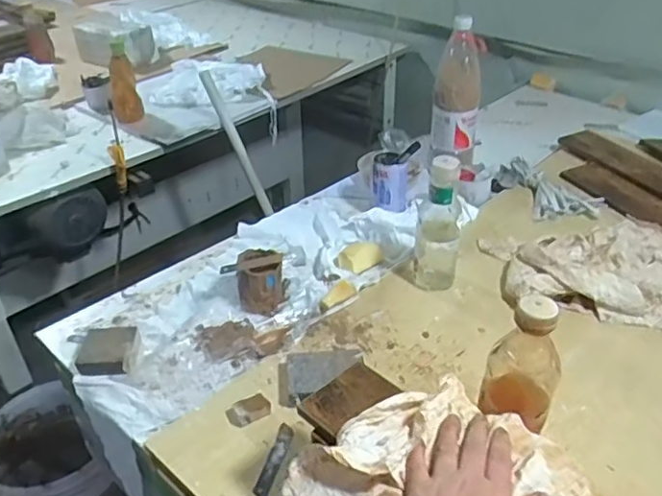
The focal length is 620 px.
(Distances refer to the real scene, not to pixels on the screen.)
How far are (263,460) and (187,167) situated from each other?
4.394 ft

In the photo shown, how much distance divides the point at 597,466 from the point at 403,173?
557mm

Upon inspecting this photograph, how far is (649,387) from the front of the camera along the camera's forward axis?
77.1cm

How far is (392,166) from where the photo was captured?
1.055 m

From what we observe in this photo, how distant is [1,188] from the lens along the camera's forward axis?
1196 millimetres

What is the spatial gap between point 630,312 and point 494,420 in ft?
1.315

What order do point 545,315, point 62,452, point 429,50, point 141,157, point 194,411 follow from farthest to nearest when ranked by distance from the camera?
point 429,50, point 62,452, point 141,157, point 194,411, point 545,315

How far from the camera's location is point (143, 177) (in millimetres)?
1367

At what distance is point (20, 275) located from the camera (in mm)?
1618

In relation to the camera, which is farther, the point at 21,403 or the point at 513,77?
the point at 513,77

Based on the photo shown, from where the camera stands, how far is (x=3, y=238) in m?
1.408

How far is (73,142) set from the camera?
4.449ft

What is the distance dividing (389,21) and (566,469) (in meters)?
1.601

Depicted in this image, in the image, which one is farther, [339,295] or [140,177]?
[140,177]

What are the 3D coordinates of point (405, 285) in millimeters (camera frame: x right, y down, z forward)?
(114, 57, 933)

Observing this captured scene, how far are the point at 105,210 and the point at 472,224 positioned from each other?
0.816 meters

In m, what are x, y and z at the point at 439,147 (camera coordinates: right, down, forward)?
(0.214, -0.198, 1.213)

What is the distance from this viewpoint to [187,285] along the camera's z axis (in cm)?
95.2

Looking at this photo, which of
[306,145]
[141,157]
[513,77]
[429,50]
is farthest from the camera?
[306,145]

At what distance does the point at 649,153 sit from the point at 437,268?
0.637 meters

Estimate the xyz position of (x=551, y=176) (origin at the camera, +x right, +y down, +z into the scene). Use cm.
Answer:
(43.5, -14.2, 120.9)

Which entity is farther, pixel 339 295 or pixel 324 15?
pixel 324 15

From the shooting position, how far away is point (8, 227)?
4.595 feet
